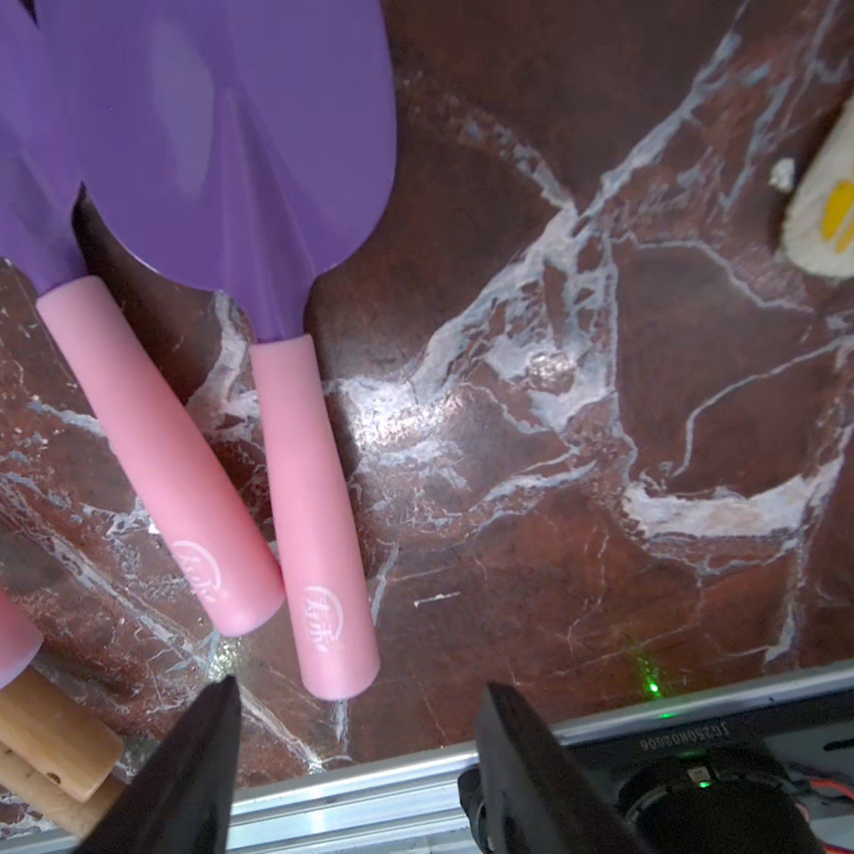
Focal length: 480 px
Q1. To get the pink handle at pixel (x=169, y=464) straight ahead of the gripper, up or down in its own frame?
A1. Up

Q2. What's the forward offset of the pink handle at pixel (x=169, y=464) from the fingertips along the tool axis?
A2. 5.3 centimeters

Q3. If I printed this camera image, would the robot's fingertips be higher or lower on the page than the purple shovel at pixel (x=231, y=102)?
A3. Lower

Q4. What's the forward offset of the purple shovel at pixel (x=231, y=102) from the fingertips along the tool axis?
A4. 6.5 centimeters

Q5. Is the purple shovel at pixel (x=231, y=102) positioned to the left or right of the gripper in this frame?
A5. Left

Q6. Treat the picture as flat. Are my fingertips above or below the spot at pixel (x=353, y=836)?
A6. Above

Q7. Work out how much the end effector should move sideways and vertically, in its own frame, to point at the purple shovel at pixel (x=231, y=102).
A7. 2.9 centimeters to the left / 10.1 centimeters up

